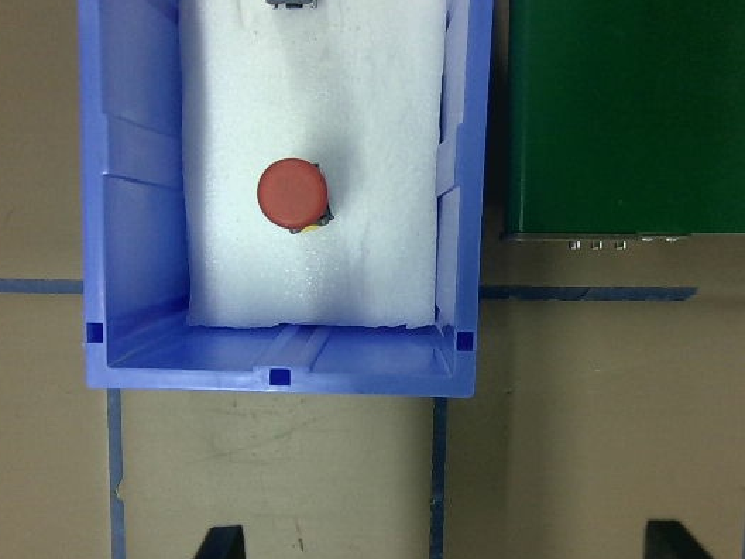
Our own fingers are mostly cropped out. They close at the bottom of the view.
> lateral offset of the red button from the gripper fingers, in millimeters? Number only. Count right as positive.
-66
> How much more must the gripper move forward for its fingers to be level with the red button, in millimeters? Number only.
202
